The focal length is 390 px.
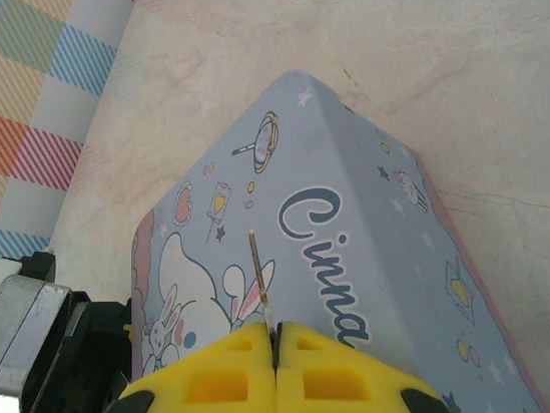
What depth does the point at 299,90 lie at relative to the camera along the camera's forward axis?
0.426ft

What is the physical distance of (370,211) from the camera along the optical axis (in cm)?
10.3

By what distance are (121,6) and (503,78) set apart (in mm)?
676

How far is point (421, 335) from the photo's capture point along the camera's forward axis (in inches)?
3.40

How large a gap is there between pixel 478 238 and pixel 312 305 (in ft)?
0.28

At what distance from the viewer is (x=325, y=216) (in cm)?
10.5

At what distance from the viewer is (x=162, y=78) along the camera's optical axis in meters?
0.43

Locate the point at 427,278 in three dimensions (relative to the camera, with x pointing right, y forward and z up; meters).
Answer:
(0.041, 0.106, -0.019)

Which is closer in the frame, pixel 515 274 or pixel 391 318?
pixel 391 318

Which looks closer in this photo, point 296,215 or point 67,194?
point 296,215

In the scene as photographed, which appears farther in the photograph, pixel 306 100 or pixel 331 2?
pixel 331 2

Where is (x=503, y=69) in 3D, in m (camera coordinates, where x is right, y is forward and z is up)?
(0.093, 0.159, 0.056)

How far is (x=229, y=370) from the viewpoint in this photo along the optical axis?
0.235 ft

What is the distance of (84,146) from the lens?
0.61 m

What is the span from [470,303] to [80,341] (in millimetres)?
175

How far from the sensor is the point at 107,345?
20.4 cm

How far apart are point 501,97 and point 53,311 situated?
193mm
